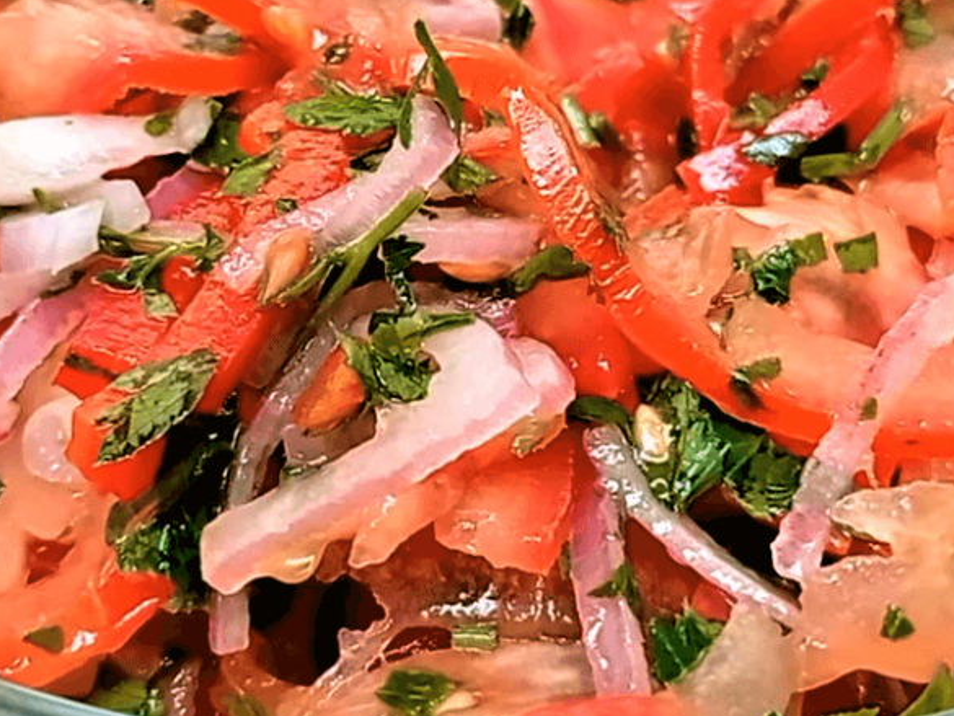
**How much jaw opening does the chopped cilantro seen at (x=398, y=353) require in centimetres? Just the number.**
1.0

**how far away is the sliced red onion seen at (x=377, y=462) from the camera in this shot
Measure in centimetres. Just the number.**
25.6

